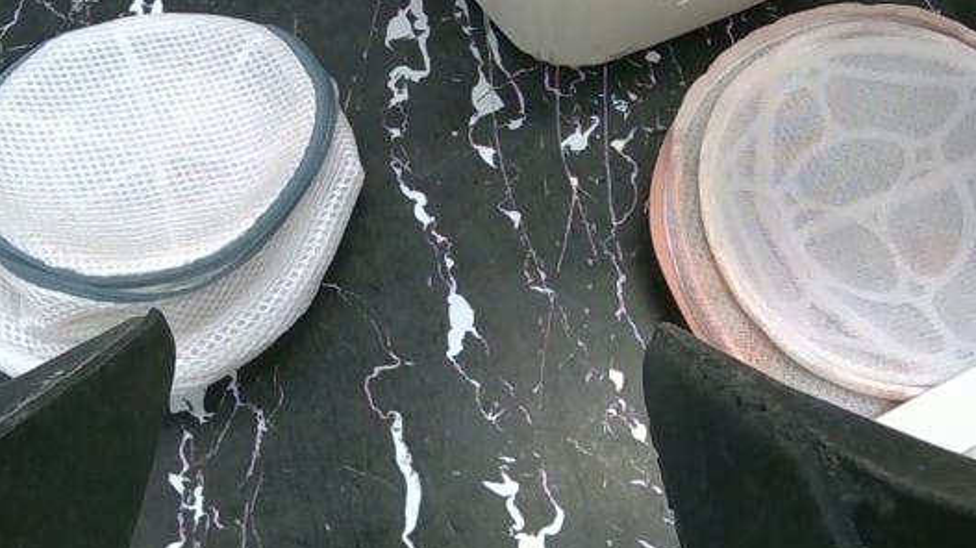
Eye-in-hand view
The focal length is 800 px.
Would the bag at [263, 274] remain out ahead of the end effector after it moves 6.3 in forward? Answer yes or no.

no

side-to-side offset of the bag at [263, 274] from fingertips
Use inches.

left by 2.3 in

